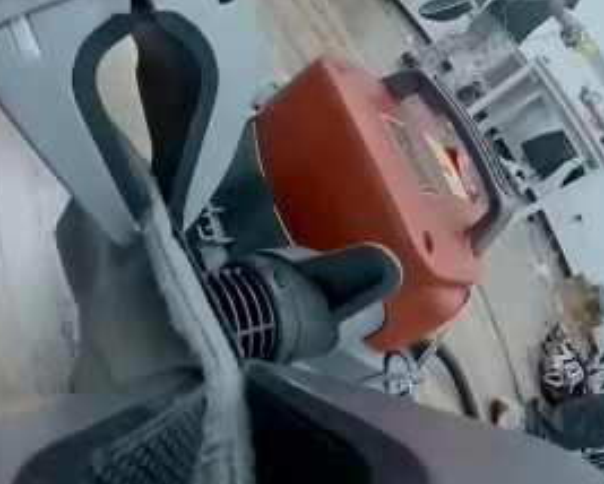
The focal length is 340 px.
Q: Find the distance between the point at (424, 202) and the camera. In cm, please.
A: 21.4
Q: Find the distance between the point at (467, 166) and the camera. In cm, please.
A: 35.4
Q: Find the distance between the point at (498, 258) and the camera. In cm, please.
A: 186.7
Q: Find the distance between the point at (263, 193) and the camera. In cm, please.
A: 21.0
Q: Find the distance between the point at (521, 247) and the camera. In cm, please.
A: 239.0
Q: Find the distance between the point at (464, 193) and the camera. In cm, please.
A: 30.8
